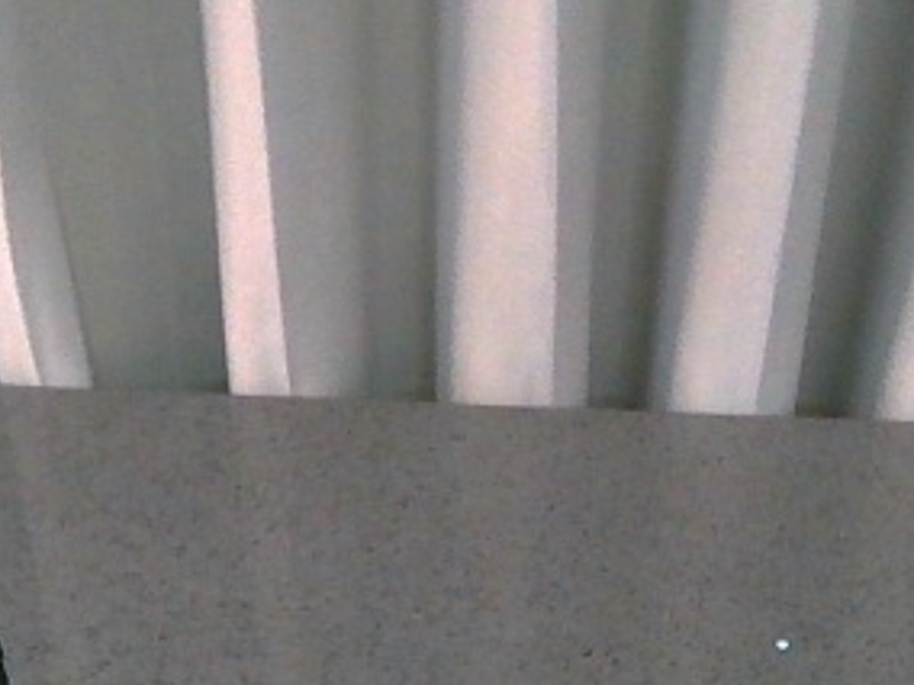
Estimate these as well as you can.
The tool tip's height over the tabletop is 27 cm.
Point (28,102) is 16 cm above the tabletop.
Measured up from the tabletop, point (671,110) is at 15 cm.
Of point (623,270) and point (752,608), point (623,270) is higher.
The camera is 34 cm above the tabletop.
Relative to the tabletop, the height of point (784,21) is 20 cm.
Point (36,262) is 7 cm above the tabletop.
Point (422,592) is 0 cm above the tabletop.
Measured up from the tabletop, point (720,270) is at 8 cm.
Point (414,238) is 7 cm above the tabletop.
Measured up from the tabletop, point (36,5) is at 20 cm.
